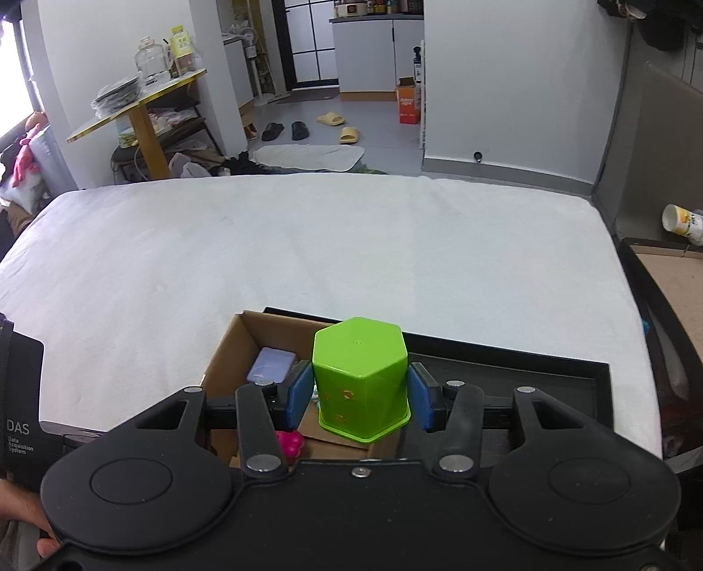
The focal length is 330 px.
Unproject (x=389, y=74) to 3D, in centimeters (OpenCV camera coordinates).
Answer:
(22.3, -170.0, 214.9)

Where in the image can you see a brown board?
(672, 281)

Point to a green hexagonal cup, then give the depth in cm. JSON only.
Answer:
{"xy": [360, 374], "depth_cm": 12.3}

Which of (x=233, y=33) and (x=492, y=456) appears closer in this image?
(x=492, y=456)

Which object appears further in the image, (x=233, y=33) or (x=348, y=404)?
(x=233, y=33)

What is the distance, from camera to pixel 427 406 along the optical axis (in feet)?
0.32

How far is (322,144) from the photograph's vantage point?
1796 millimetres

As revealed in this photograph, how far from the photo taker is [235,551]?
3.5cm

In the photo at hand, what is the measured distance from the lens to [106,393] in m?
0.34

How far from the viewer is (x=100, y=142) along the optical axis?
46.39 inches

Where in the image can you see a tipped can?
(681, 220)

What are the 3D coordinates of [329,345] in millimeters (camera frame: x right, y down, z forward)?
(-13, 22, 137)

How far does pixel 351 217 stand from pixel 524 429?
50.9 centimetres

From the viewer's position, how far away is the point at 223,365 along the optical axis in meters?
0.27

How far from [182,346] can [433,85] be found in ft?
4.74

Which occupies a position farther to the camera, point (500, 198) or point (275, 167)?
point (275, 167)

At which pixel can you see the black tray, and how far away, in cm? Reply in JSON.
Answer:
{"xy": [527, 374], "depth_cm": 32.1}

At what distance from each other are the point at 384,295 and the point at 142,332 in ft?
1.19

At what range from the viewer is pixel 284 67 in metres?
2.61

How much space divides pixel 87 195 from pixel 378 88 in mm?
2229

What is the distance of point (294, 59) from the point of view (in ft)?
8.47

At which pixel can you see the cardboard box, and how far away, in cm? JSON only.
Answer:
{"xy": [229, 356], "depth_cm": 28.1}
